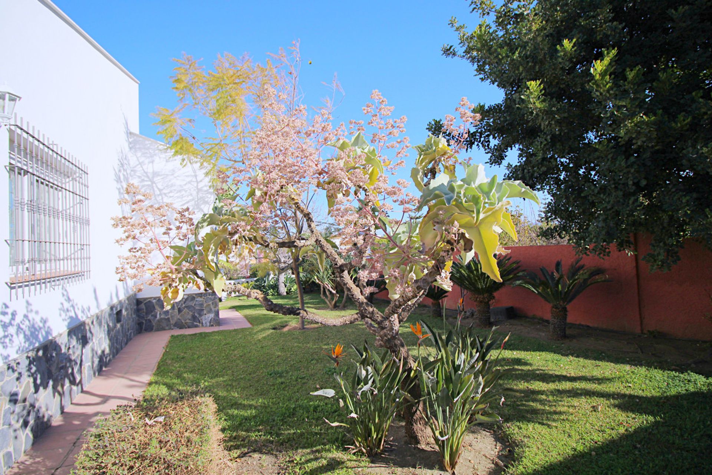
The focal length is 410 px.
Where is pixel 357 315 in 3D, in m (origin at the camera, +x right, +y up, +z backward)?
(0.01, -0.48, -2.54)

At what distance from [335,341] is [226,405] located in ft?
10.4

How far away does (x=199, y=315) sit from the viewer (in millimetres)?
9312

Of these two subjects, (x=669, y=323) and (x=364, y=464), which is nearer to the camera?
(x=364, y=464)

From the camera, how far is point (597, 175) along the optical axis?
450 centimetres

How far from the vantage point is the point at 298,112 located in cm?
233

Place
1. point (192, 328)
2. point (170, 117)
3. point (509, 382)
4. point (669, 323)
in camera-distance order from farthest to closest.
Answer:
1. point (170, 117)
2. point (192, 328)
3. point (669, 323)
4. point (509, 382)

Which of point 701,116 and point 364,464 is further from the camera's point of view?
point 701,116

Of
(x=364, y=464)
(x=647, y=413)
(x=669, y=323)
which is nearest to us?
(x=364, y=464)

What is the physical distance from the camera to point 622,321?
6.57 m

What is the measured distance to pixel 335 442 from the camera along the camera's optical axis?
314 cm

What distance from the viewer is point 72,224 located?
495 centimetres

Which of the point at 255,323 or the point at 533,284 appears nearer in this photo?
the point at 533,284

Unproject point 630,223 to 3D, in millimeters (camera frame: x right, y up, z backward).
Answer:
(2935, 149, -4355)

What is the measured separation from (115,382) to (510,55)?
639 cm

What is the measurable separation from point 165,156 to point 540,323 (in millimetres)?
10354

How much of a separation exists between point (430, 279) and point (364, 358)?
116 centimetres

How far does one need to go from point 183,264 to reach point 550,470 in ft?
8.87

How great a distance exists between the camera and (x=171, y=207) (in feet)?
8.05

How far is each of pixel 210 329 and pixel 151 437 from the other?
6.88m

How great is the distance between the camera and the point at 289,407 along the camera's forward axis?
399 centimetres

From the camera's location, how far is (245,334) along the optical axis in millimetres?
8156

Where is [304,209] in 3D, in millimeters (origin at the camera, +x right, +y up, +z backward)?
(-326, 175, -2588)
